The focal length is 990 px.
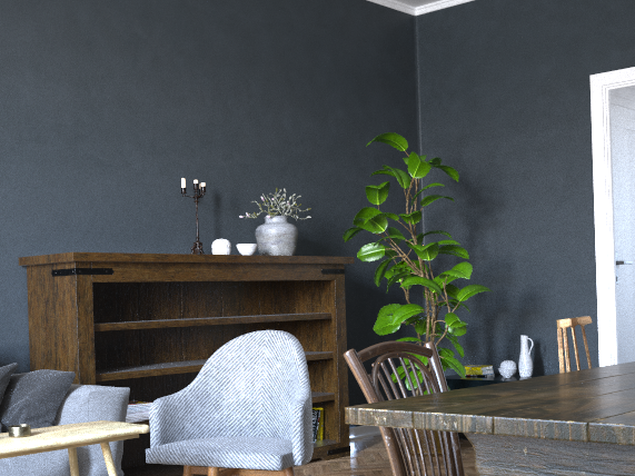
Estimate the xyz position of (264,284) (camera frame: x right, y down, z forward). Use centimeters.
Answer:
(-32, 27, 584)

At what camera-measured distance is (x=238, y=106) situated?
5.85m

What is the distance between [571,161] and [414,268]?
135 cm

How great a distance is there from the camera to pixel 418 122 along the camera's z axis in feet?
23.5

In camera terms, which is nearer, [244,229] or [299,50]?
[244,229]

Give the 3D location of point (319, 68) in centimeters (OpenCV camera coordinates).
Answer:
(2, -108, 641)

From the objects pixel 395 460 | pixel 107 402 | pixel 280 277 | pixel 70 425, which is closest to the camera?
pixel 395 460

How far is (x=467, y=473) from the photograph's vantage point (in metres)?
5.02

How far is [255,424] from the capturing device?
3.75 meters

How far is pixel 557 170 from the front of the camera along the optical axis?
252 inches

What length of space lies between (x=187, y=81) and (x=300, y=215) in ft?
3.71

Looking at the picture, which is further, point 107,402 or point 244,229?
point 244,229

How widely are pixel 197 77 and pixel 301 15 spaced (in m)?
1.03

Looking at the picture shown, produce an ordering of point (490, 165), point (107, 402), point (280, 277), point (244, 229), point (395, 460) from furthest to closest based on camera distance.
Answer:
point (490, 165) > point (244, 229) > point (280, 277) > point (107, 402) > point (395, 460)

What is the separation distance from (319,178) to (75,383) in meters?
2.43

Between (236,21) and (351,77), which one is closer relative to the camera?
(236,21)

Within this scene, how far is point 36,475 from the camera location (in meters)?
3.62

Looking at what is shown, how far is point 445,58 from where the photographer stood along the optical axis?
703 centimetres

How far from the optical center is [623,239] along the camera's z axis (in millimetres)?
6418

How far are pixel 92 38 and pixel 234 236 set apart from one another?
1.35 m

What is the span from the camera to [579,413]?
5.12ft

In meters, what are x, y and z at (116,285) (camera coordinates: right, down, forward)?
(-1.03, 0.24, 5.06)

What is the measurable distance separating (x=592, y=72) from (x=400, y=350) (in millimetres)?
4439
